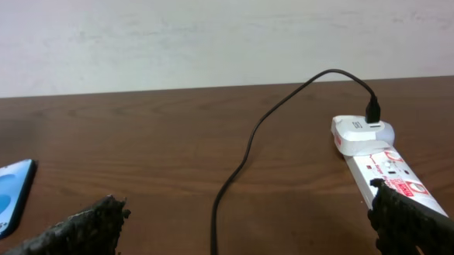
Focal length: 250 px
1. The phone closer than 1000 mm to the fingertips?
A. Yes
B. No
A. Yes
